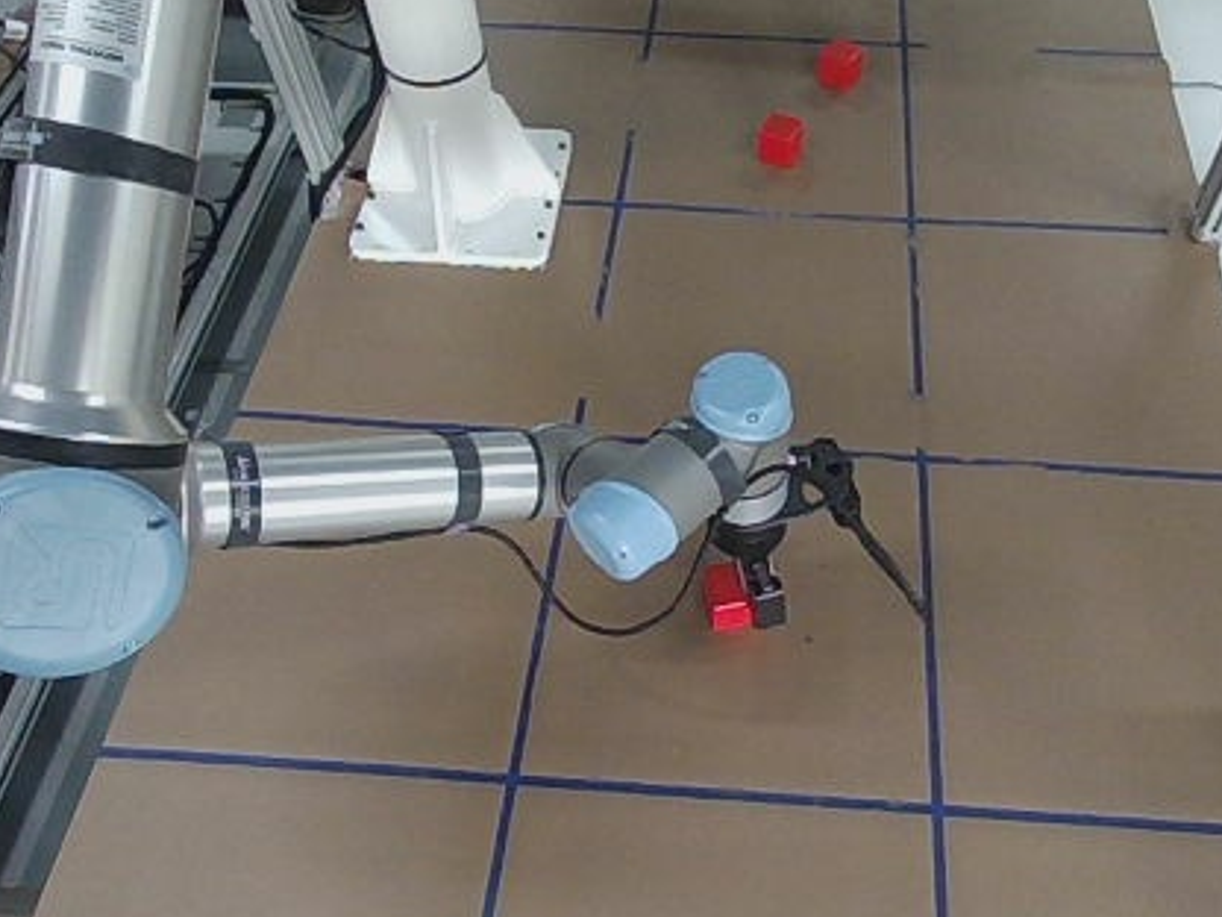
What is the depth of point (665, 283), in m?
1.397
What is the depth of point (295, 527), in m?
0.778
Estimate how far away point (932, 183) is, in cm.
150.7
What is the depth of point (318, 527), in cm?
78.9
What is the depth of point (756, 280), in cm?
139.9
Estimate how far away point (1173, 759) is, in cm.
103.4
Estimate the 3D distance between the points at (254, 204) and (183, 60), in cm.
218.5
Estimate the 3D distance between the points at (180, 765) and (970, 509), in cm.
84.1
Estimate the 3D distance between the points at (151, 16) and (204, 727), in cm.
72.8
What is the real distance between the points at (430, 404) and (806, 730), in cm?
58.7
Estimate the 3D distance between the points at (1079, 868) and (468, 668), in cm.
60.8
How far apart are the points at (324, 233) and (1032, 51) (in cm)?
110.0
